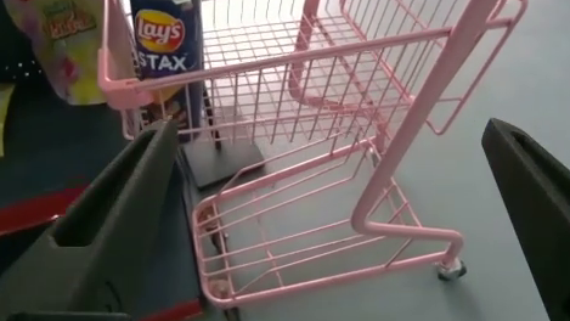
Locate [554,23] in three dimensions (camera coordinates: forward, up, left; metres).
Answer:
(1.722, 0.613, -1.210)

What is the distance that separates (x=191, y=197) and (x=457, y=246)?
70.6cm

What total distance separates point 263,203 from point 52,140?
0.615 metres

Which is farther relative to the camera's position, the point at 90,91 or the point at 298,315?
the point at 298,315

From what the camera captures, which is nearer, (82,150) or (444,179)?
(82,150)

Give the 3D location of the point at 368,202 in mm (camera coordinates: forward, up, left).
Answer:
(638, -67, -134)

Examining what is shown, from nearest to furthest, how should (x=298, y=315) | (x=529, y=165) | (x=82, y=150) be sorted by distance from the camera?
(x=529, y=165) → (x=82, y=150) → (x=298, y=315)

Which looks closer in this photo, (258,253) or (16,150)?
(16,150)

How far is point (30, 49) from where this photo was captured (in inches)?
28.25

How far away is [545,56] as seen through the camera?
1585 mm

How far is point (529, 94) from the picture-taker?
145.8 centimetres

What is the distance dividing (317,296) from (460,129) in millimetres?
764

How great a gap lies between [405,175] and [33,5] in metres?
1.028

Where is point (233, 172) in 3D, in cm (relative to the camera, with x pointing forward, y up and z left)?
(124.6, -3.6, 15.8)

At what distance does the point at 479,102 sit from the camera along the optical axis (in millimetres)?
1430

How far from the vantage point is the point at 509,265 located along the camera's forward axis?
3.480 ft

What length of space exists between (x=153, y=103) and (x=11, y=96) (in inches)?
17.96

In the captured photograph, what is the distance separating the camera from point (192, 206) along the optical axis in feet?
3.692

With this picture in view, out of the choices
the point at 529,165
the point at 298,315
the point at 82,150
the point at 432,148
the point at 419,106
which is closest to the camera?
the point at 529,165

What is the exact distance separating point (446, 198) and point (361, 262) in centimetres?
34.9

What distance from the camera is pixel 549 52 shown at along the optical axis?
159.6 cm

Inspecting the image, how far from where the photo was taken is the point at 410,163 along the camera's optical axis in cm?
127.1

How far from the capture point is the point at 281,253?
1.069 m
